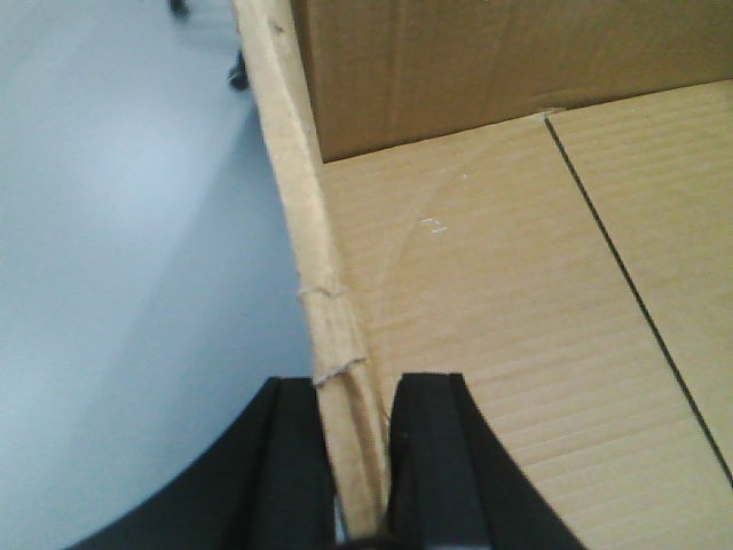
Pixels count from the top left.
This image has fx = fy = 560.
### Which of these is closer to the viewer: pixel x=709, y=319 or pixel x=659, y=533?
pixel x=659, y=533

### Pixel x=328, y=340 is how far from the camera in mm? Roughly is fine. Number only.
103

### Estimate the distance from the camera to pixel x=521, y=139. In mm, please. Roughly is fine. Number only.
339

